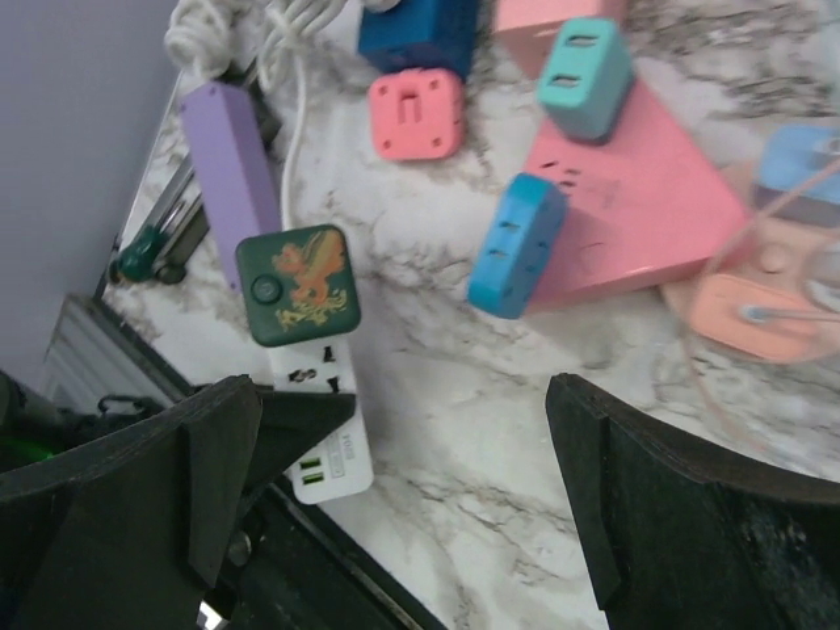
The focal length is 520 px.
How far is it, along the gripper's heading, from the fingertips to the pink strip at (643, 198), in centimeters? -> 11.8 centimeters or so.
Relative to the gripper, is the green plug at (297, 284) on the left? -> Yes.
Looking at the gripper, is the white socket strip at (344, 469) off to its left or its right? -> Left!
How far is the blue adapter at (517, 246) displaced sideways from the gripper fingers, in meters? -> Estimate: 0.046 meters right.
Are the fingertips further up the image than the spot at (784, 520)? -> Yes.
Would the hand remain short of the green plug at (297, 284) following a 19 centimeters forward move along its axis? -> No.
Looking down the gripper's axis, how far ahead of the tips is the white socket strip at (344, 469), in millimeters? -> 54 millimeters from the fingertips.
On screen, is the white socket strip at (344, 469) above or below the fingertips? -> In the picture, the white socket strip at (344, 469) is below the fingertips.
